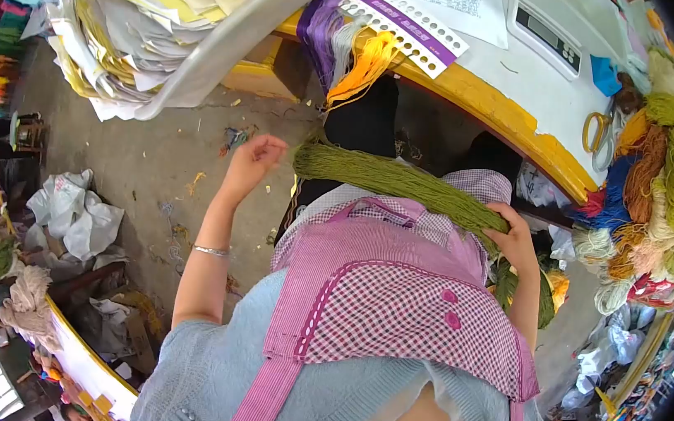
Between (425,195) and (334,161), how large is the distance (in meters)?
0.16

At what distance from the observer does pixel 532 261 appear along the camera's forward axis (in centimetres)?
33.4

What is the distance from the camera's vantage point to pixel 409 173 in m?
0.42

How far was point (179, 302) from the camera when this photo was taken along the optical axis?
321 mm

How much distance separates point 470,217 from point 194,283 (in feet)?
1.52

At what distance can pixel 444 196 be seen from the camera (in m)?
0.41

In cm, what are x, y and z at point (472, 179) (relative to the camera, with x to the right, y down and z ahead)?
(26.5, -6.0, 44.9)

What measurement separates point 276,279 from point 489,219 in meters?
0.36

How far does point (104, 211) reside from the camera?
93.2 centimetres

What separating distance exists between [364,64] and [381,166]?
6.76 inches

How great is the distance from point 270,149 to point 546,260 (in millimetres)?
1065

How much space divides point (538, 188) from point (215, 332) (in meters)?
0.95

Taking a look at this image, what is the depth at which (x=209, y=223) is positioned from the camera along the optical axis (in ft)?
1.19

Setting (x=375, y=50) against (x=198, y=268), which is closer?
(x=375, y=50)

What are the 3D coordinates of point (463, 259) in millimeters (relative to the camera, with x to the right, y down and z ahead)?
(224, 85, 407)

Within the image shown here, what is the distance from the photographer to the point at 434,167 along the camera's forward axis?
0.93 metres

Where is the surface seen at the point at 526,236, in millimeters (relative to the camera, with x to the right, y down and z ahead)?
(321, 42, 345)

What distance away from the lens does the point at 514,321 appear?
335 mm

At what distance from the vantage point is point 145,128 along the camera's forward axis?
1.00 meters
